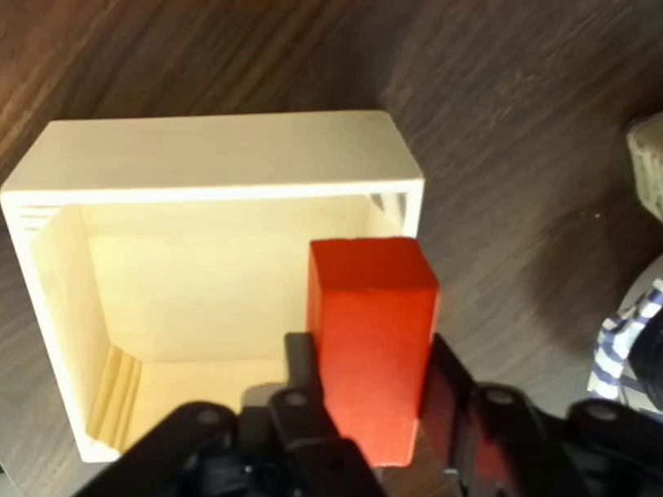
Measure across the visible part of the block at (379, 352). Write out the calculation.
Actual size: about 2.9 cm
Endpoints: (316, 352), (429, 352)
Size in the image = 429 - 316 = 113 px
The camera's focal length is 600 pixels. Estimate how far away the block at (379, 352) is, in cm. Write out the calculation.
Depth = focal length * actual size / size in the image = 600 * 2.9 / 113 = 15.4 cm
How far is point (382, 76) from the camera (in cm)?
22.5
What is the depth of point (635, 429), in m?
0.113
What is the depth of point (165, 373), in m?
0.301
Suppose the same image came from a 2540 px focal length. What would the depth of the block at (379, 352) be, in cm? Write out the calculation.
Depth = focal length * actual size / size in the image = 2540 * 2.9 / 113 = 65.2 cm
